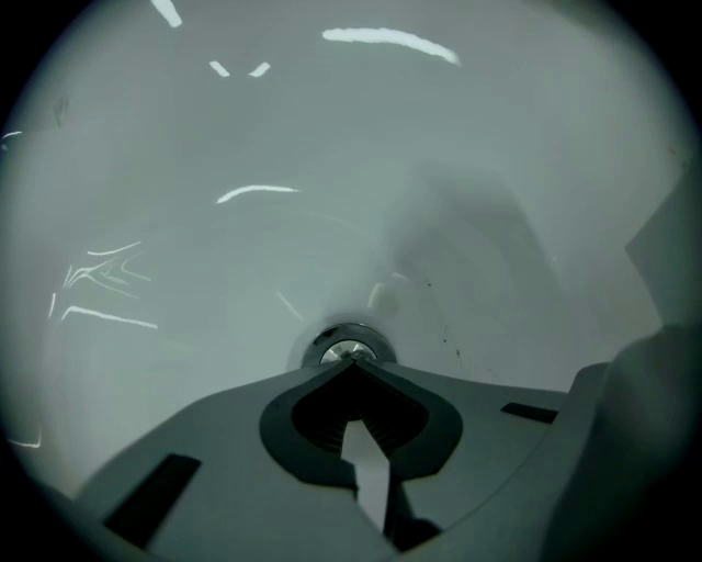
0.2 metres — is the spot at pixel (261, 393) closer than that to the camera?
yes
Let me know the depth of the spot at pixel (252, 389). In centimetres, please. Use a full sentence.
Looking through the camera, the spot at pixel (252, 389) is about 6.8 centimetres away.
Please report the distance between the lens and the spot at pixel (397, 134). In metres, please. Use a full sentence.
The spot at pixel (397, 134) lies at roughly 0.221 metres from the camera.
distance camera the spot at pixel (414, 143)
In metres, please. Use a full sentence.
The z-distance from the camera to the spot at pixel (414, 143) is 0.222 metres.
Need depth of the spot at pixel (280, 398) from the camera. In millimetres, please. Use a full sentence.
The spot at pixel (280, 398) appears at a camera distance of 61 millimetres.
